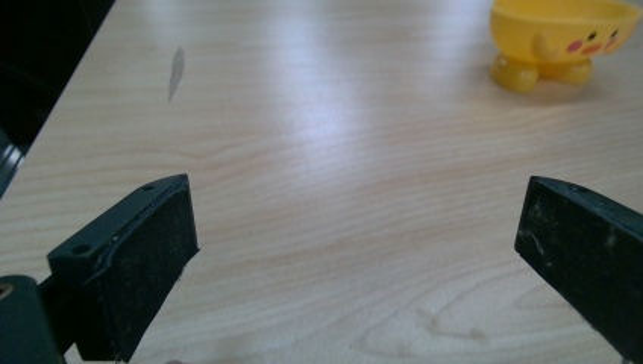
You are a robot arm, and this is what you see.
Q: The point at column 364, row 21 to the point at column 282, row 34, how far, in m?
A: 0.100
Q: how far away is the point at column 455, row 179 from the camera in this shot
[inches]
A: 7.5
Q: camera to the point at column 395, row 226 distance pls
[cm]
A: 16.8
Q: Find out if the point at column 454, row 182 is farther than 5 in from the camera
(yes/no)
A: yes
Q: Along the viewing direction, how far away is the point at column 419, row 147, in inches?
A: 8.2
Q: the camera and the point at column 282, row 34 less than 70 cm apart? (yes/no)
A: yes
